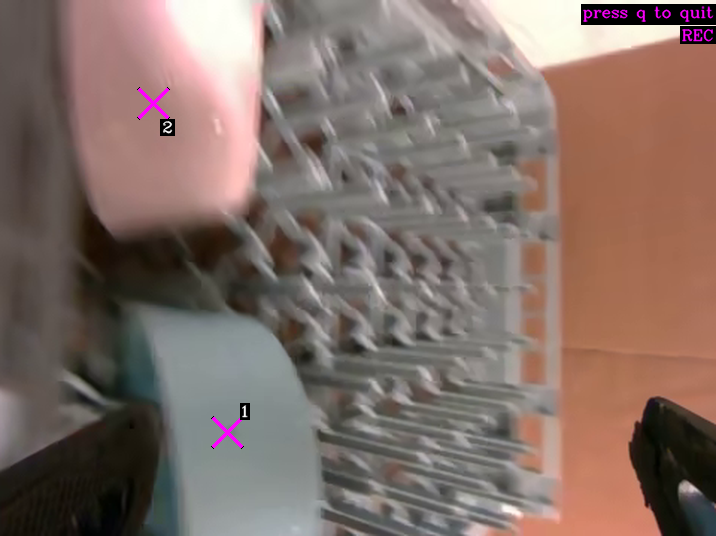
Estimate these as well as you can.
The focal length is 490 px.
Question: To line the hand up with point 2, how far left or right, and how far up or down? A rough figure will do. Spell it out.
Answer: Three inches to the left, two inches up

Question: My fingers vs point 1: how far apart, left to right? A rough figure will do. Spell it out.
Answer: Two inches to the left

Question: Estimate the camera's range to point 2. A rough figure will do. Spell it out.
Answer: Five inches

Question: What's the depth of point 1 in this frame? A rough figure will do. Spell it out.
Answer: Six inches

